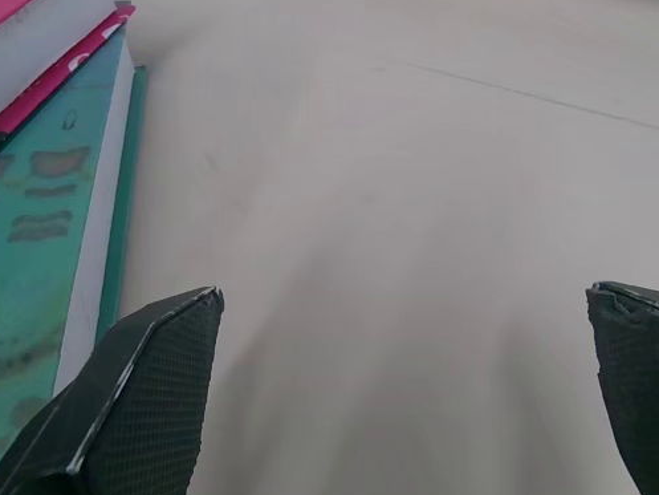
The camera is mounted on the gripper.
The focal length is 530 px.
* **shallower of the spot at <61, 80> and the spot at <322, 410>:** the spot at <322, 410>
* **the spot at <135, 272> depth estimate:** 14.6 centimeters
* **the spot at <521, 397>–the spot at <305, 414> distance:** 5.1 centimeters
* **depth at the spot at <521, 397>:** 12.1 centimeters
